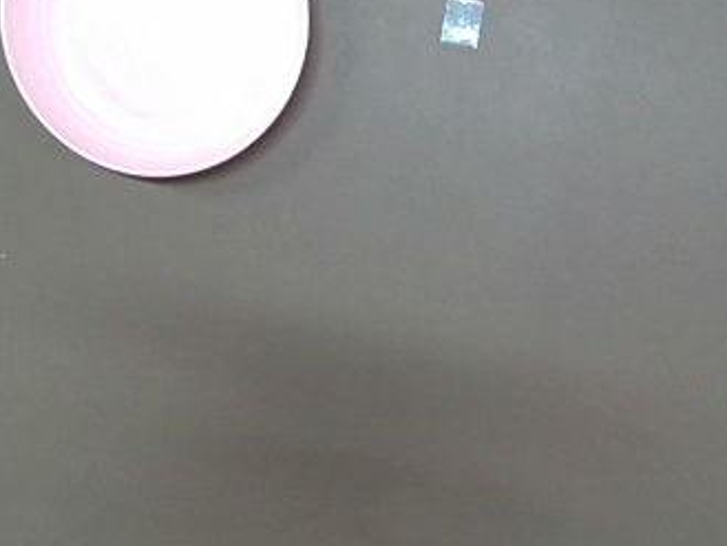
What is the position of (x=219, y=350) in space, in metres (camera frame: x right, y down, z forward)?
(-0.098, 0.053, 0.593)

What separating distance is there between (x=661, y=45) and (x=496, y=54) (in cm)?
10.6

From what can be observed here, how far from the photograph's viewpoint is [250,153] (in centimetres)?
57.5

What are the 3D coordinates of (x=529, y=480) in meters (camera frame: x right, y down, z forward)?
(0.114, 0.143, 0.582)

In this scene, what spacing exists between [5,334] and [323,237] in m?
0.23

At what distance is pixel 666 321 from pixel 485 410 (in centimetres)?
13.5

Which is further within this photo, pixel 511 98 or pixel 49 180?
pixel 49 180

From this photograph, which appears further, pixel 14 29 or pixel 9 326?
pixel 9 326

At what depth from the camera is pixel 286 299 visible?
0.58 metres

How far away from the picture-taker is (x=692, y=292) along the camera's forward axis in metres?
0.56

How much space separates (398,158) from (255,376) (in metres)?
0.18

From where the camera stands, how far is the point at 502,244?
56.5 cm

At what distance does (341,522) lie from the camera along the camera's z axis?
599mm

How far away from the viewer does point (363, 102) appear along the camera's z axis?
1.850ft

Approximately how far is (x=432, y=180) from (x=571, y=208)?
0.09m

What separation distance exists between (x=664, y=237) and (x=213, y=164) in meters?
0.30

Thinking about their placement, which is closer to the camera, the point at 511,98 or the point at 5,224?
the point at 511,98

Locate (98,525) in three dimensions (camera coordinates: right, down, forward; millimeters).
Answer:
(-188, 179, 618)

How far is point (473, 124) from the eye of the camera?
21.96 inches

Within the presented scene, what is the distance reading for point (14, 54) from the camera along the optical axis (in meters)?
0.56

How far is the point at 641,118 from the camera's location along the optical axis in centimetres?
54.6
